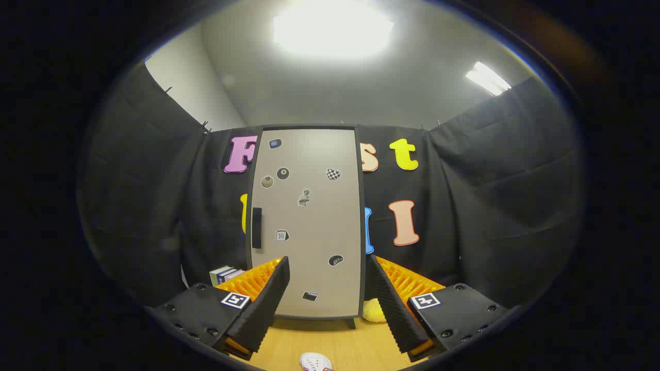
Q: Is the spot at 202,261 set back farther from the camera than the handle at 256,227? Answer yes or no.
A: Yes.
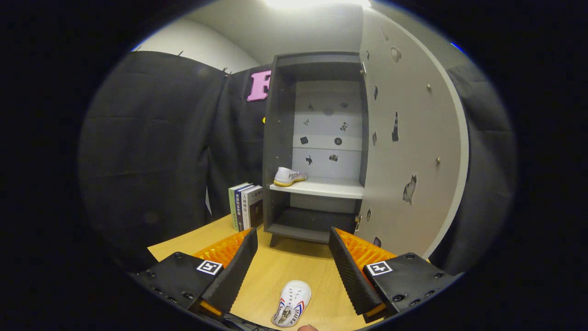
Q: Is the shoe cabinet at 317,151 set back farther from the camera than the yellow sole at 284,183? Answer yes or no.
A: Yes.
